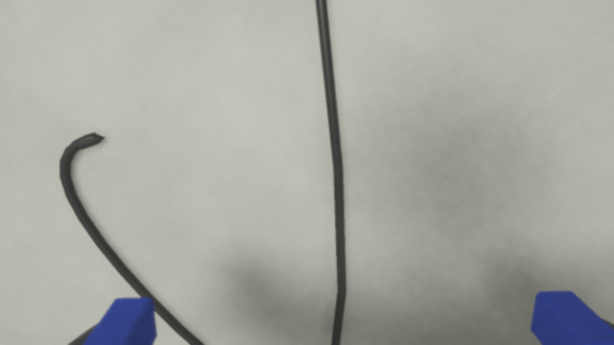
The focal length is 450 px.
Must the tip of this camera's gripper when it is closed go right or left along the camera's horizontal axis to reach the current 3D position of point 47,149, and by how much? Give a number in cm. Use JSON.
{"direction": "left", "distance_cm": 9.1}

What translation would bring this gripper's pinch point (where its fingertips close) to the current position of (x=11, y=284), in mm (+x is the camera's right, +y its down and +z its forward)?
(-112, 7, 55)

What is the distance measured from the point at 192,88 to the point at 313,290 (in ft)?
0.263

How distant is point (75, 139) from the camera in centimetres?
14.0

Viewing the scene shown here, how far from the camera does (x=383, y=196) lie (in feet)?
0.484

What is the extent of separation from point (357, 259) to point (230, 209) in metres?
0.047

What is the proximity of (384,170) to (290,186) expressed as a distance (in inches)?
1.22

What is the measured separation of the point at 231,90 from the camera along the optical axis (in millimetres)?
136

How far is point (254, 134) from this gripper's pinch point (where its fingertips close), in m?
0.065

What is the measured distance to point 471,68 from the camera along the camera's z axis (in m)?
0.135

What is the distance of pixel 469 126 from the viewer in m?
0.141

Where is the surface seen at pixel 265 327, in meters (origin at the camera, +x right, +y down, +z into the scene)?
(-0.015, 0.056, 0.162)

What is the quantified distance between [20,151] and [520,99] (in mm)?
157

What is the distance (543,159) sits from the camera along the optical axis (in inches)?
5.68

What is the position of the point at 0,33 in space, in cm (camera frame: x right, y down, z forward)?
(-8.9, -4.1, 13.0)

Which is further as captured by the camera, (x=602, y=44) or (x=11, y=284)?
(x=11, y=284)

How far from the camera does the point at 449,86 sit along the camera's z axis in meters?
0.137

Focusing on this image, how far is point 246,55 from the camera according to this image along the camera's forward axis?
133 mm

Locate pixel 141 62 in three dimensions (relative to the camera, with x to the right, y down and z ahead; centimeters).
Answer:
(-4.9, -3.3, 13.3)

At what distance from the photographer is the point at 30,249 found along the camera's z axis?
152mm

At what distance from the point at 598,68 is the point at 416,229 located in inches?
2.91

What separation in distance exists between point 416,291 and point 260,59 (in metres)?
0.096
